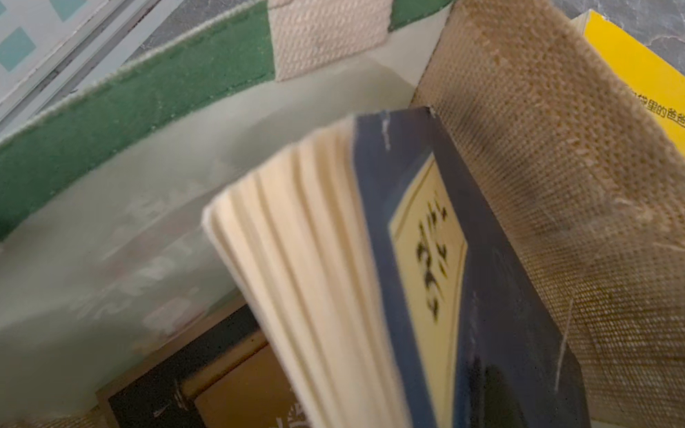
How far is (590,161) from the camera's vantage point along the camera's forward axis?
4.72 inches

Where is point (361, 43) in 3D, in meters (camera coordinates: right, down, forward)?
(0.005, -0.040, 0.110)

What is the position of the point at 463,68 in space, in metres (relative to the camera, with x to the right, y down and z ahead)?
(0.035, -0.040, 0.132)

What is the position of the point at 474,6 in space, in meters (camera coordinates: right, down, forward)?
(0.036, -0.053, 0.121)

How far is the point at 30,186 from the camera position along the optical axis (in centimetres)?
8.3

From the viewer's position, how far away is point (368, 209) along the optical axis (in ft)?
0.222

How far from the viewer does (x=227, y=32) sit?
87 mm

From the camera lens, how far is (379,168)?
7.7 cm

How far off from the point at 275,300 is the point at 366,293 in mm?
13

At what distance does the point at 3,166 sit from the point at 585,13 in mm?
551

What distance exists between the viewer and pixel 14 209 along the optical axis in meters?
0.084

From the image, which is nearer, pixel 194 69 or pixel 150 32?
pixel 194 69

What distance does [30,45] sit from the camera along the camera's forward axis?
1.113 feet

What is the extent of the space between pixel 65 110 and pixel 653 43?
1.809 ft

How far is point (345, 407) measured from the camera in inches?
2.66

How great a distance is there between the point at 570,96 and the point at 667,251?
0.041 metres

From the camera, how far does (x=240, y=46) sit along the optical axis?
3.60 inches

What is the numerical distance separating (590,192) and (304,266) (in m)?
0.091

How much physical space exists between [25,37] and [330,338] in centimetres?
39.0

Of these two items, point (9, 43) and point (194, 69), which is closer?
point (194, 69)
